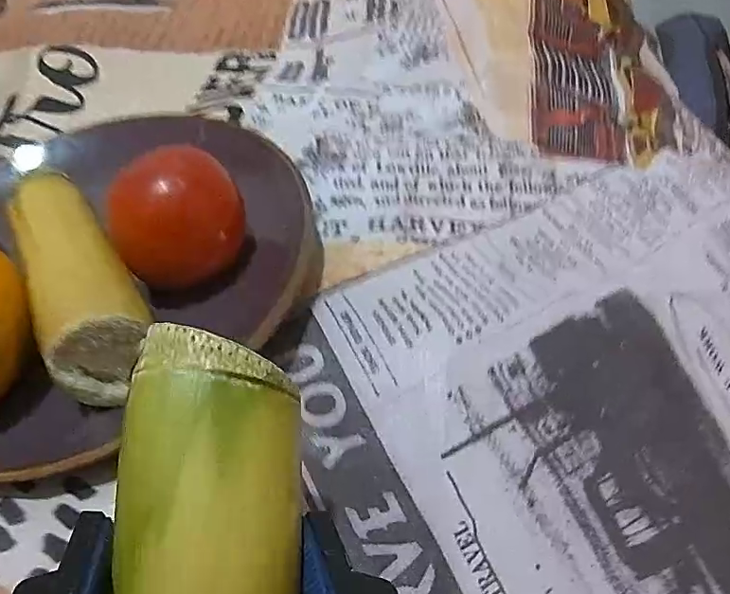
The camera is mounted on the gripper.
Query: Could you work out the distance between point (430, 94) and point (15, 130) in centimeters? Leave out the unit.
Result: 26.8
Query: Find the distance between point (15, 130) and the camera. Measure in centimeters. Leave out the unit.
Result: 33.3
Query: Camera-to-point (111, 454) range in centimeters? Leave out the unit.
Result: 14.3
